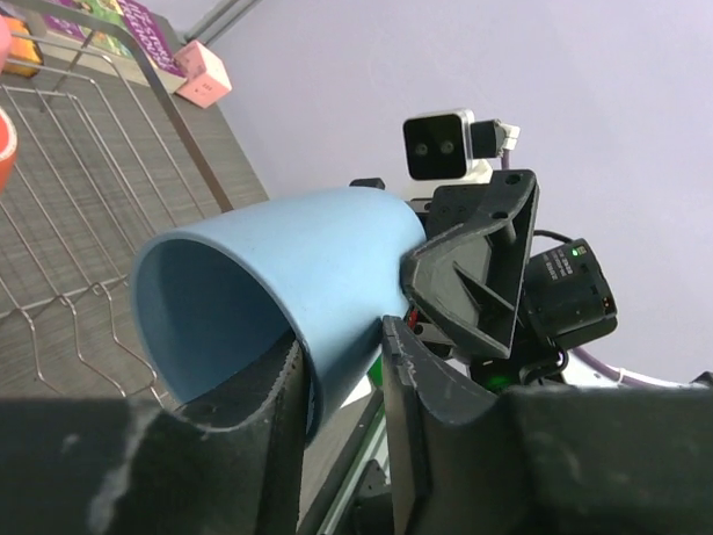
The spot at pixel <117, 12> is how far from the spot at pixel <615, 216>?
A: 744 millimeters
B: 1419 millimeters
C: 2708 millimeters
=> A: 744 millimeters
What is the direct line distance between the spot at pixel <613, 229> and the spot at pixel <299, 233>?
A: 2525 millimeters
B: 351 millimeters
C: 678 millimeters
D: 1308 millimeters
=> C: 678 millimeters
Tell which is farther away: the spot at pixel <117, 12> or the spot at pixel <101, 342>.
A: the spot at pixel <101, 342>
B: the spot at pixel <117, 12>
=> B: the spot at pixel <117, 12>
